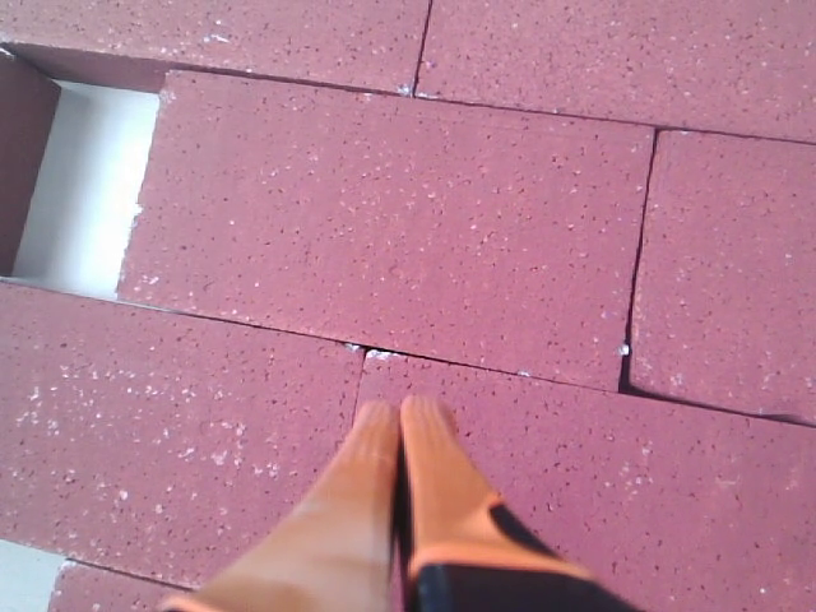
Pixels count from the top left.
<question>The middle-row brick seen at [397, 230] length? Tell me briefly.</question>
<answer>Around 235 mm long.</answer>
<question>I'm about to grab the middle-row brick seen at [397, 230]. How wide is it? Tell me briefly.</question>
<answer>Something like 116 mm.</answer>
